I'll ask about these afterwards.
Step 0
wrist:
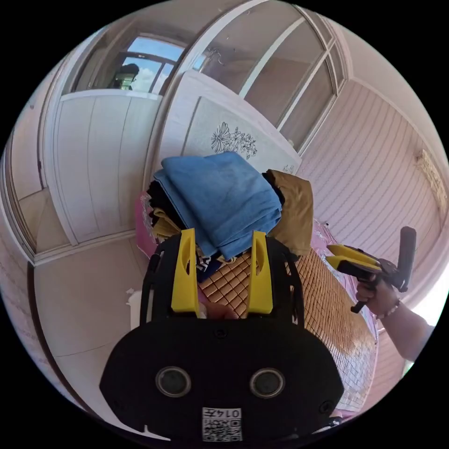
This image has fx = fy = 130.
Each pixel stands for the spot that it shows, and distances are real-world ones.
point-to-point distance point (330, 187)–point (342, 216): 0.51m
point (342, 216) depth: 1.57m
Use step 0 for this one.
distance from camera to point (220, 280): 0.41m
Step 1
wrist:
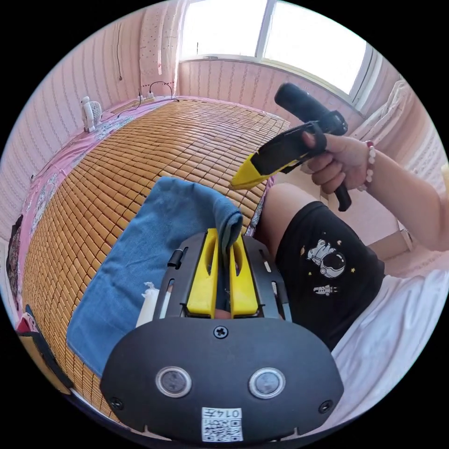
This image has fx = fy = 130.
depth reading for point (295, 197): 0.30m
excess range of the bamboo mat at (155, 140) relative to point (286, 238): 0.16m
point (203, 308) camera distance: 0.06m
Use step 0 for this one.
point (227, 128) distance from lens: 0.62m
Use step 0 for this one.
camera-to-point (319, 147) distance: 1.52m
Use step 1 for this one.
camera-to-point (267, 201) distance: 0.36m
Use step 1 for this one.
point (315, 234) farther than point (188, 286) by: 0.15m
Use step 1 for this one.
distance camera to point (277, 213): 0.31m
